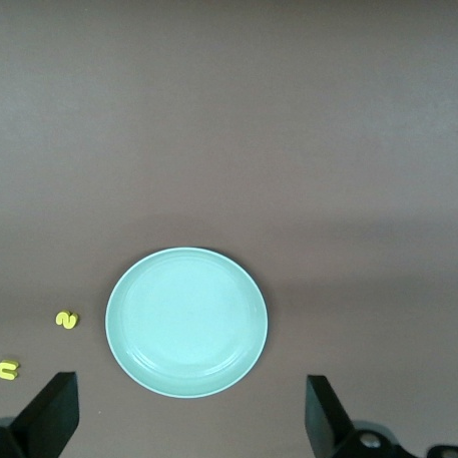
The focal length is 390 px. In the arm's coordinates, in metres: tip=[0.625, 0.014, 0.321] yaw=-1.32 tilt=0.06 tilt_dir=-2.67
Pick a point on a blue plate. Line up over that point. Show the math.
Blue plate: pixel (185, 320)
Going straight down, the gripper lands at: (205, 248)
Gap right in the picture ≈ -0.028 m
Gap up in the picture ≈ -0.096 m
Picture right, in the arm's axes = (cos(yaw), sin(yaw)) = (cos(-1.32), sin(-1.32)) = (0.248, -0.969)
Picture up, in the arm's axes = (-sin(yaw), cos(yaw)) = (0.969, 0.248)
Move = gap right × picture right + gap up × picture up = -0.028 × (0.248, -0.969) + (-0.096) × (0.969, 0.248) = (-0.100, 0.003) m
Goal = tip + move = (0.625, 0.014) + (-0.100, 0.003) = (0.525, 0.017) m
Distance to move = √((-0.100)² + 0.003²) = 0.100 m
Lined up before moving (within 0.02 m)? 0.100 ≥ 0.02, so no
